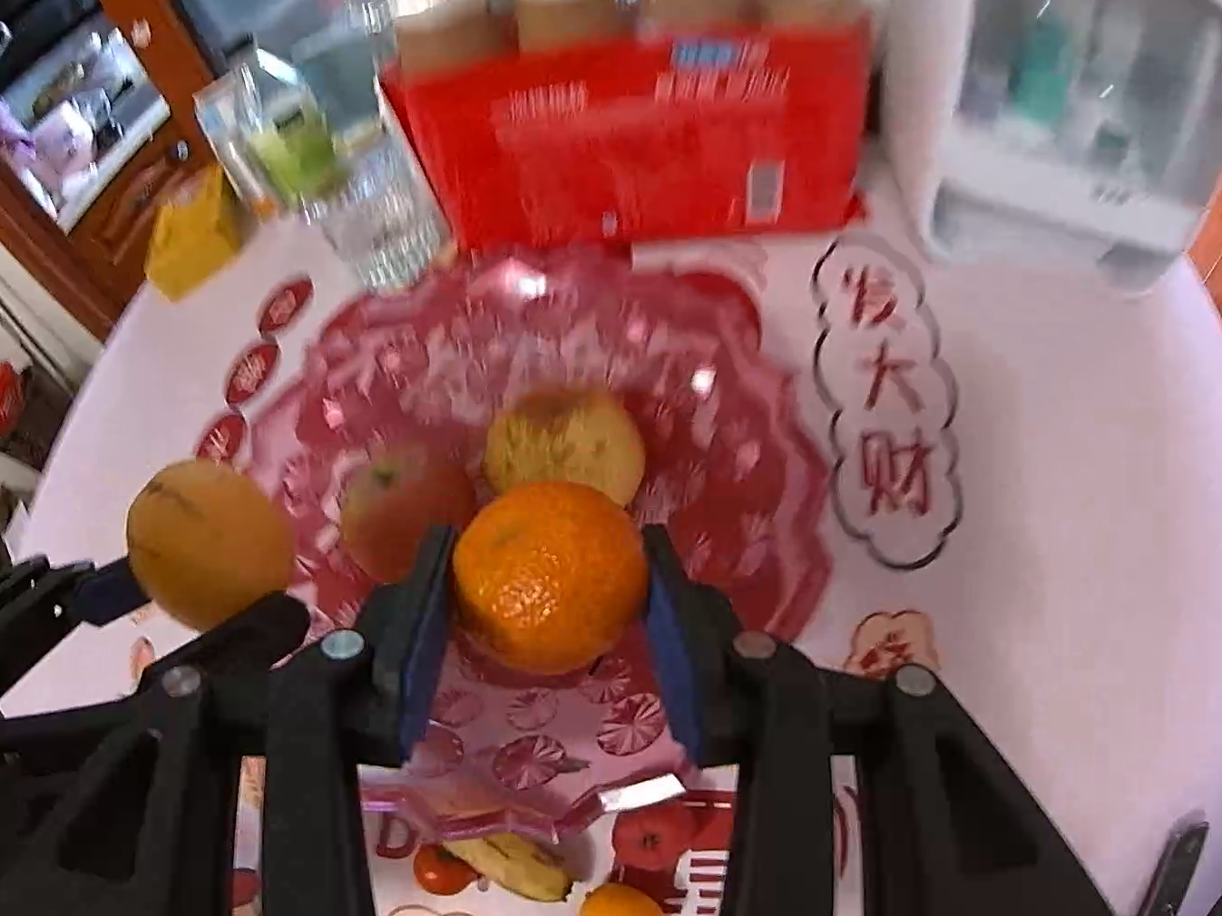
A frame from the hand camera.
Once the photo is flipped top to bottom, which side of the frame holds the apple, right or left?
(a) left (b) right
a

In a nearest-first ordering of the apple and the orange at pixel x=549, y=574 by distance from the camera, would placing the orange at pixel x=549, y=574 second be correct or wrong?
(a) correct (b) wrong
b

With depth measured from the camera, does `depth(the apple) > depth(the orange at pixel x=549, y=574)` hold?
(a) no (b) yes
b

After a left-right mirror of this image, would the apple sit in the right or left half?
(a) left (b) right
b

